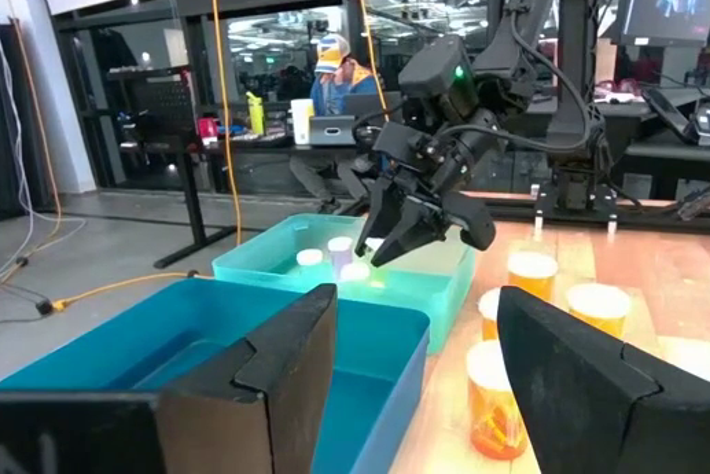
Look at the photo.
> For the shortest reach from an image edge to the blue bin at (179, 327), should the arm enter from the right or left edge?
Left
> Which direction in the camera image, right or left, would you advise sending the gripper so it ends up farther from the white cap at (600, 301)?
Left
